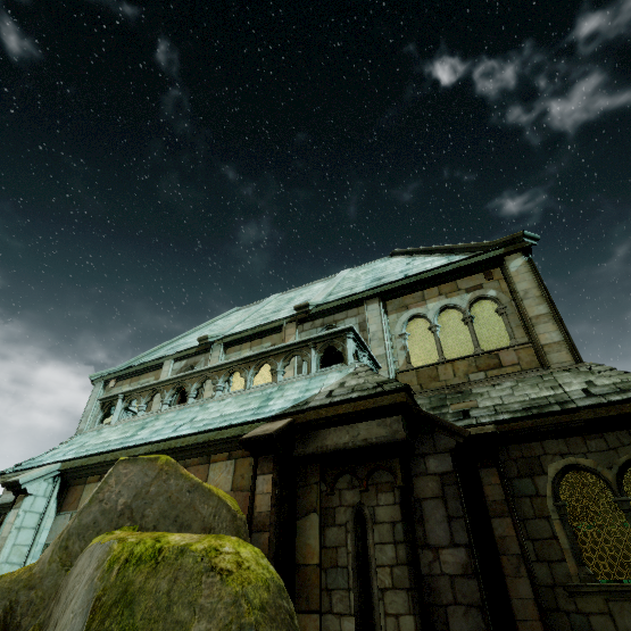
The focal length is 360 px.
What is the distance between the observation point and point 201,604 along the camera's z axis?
2753 mm

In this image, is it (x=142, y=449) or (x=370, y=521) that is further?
(x=142, y=449)

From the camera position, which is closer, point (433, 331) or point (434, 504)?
point (434, 504)

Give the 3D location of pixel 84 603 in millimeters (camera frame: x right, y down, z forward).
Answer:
(-1899, 2375, 2904)

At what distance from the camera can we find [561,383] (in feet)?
25.6

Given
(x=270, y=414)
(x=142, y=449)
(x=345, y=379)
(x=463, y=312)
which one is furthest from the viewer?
(x=463, y=312)

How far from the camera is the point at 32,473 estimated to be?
871 centimetres

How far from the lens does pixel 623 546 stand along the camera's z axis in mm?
10344

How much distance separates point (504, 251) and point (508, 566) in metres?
8.11

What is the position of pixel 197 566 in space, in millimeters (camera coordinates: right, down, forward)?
(-1013, 2163, 3032)

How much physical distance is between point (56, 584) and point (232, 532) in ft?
6.61

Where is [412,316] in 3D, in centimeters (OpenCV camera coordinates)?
(301, 7, 1130)

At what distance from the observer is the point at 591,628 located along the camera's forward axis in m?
5.29

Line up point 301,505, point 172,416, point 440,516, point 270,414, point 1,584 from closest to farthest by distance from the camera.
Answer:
1. point 1,584
2. point 440,516
3. point 301,505
4. point 270,414
5. point 172,416

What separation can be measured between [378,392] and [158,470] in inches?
151

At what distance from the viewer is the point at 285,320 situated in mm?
13561

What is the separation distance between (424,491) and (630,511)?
3.49 m

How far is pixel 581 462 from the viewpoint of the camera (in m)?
6.51

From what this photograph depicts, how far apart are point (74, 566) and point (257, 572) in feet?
7.96

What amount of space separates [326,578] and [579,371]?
268 inches

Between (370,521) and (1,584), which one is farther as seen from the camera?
(370,521)

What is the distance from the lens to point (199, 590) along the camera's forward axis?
285 centimetres

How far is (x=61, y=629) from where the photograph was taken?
117 inches
